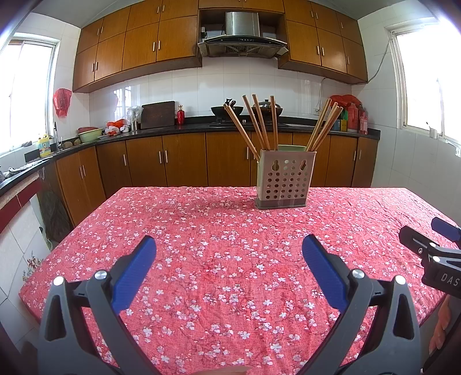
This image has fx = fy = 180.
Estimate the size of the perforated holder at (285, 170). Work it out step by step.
Actual size ~ 14.9 cm
Edges: (283, 207), (288, 145)
Size in the image = sqrt((288 - 283)**2 + (207 - 145)**2) = 62 px
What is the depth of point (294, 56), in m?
1.29
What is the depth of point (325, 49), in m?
1.24
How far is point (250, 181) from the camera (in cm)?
155.4
